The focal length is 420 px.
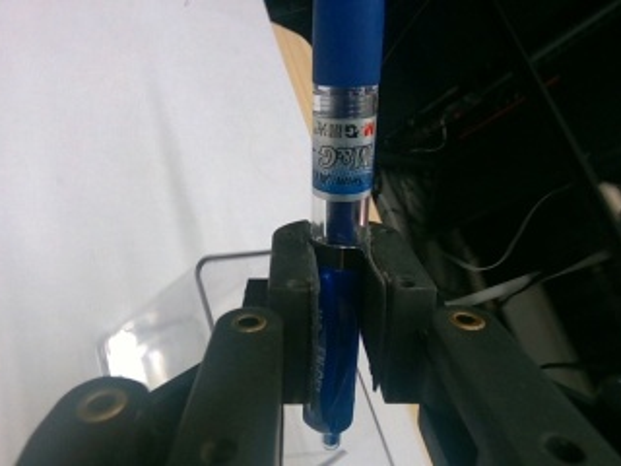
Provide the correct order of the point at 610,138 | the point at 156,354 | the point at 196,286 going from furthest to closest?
the point at 610,138 > the point at 196,286 > the point at 156,354

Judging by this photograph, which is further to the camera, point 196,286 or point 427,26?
point 427,26

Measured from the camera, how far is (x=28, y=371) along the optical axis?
0.176m

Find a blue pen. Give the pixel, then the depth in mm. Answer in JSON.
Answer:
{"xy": [346, 146], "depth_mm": 87}

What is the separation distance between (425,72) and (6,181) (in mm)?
1532

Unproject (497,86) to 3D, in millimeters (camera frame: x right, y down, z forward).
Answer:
(665, -522, 1517)

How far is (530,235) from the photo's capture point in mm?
1370

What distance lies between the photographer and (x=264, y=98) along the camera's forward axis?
14.87 inches

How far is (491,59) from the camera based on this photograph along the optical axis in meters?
1.380

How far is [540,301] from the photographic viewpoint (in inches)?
53.18

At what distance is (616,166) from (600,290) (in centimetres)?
35.2

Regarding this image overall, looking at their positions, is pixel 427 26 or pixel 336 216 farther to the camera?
pixel 427 26

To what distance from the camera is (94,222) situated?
0.223 metres

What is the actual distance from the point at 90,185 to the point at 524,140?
4.896ft

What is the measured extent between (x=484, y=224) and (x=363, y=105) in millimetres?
1534

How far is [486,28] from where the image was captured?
1372 millimetres

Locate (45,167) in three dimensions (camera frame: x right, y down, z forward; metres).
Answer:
(-0.140, -0.034, 0.217)

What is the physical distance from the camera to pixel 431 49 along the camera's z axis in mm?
1493

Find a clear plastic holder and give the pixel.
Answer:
[179, 321]
